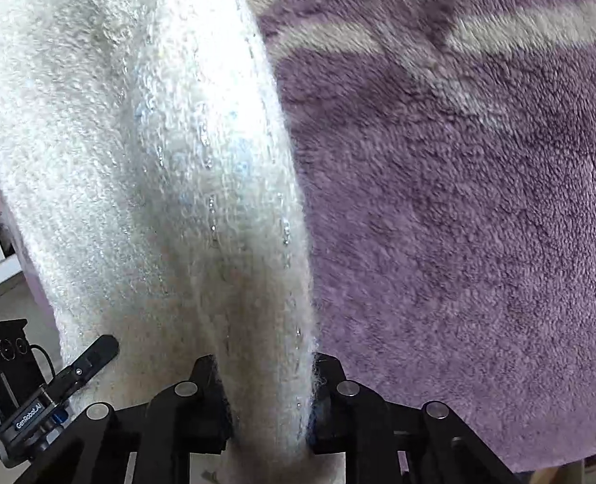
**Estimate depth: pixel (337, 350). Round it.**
15 centimetres

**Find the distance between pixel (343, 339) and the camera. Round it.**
15 centimetres

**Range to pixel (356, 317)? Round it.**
14 centimetres

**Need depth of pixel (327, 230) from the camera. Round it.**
13 centimetres

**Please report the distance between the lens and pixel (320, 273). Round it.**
14 centimetres

